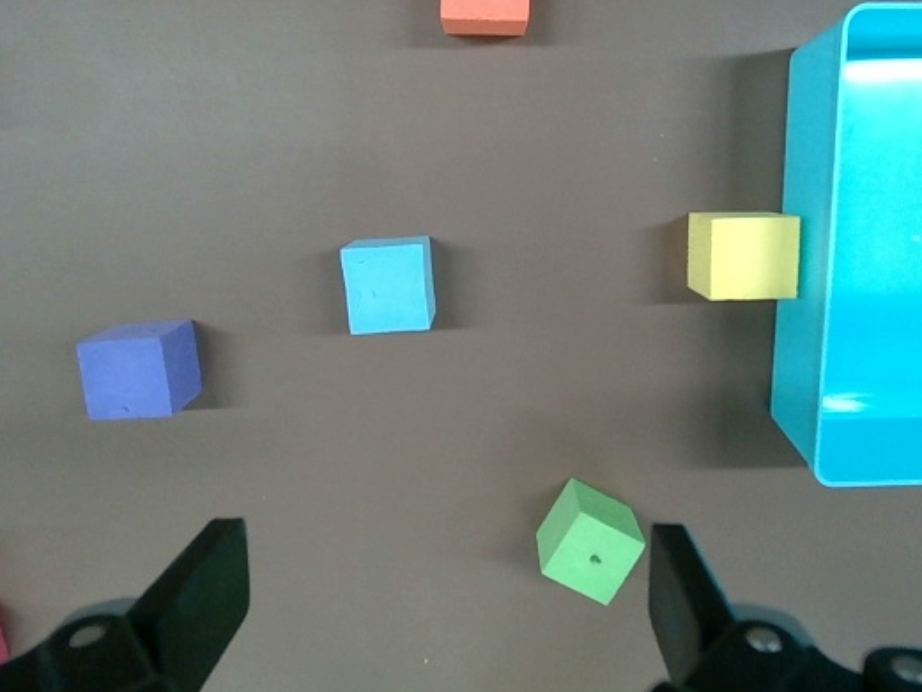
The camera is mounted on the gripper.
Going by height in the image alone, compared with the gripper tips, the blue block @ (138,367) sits higher.
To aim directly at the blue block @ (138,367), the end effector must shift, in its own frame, down.
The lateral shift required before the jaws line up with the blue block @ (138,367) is 25 cm left.
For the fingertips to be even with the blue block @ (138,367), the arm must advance 33 cm.
